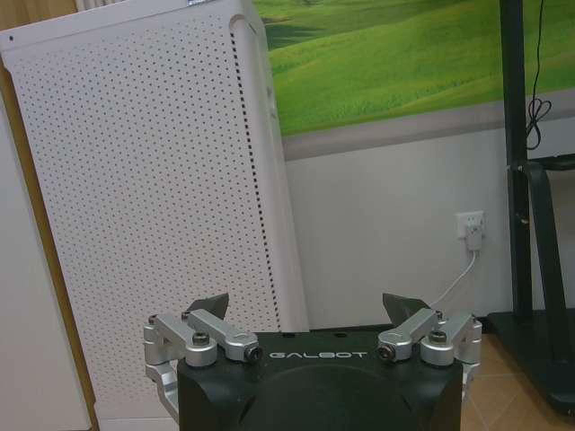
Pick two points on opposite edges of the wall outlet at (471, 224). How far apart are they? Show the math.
True size: about 8.5 cm
Endpoints: (457, 226), (484, 223)
Apparent size = sqrt((484 - 457)^2 + (226 - 223)^2) = 27 px
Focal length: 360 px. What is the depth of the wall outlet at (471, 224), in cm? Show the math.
Distance = focal length * true size / apparent size = 360 * 8.5 / 27 = 113.3 cm
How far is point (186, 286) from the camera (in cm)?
81.6
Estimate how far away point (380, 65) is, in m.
1.117
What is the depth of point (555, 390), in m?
0.810
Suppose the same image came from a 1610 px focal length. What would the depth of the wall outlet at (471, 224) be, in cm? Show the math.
Distance = focal length * true size / apparent size = 1610 * 8.5 / 27 = 506.9 cm
